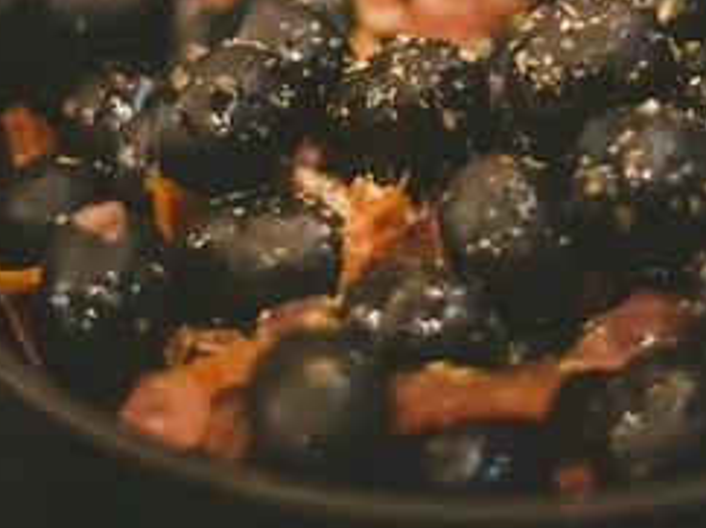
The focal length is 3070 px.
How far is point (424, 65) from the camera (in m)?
0.35
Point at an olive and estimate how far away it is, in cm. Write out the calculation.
Position in the image: (103, 304)
Endpoints: (97, 398), (106, 205)
Size in the image = √((106 − 97)² + (398 − 205)²) = 193 px
Physical size ≈ 2.1 cm
Distance from the camera = focal length × physical size / size in the image = 3070 × 2.1 / 193 = 33.4 cm
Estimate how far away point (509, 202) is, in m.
0.34
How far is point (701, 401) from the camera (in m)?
0.32
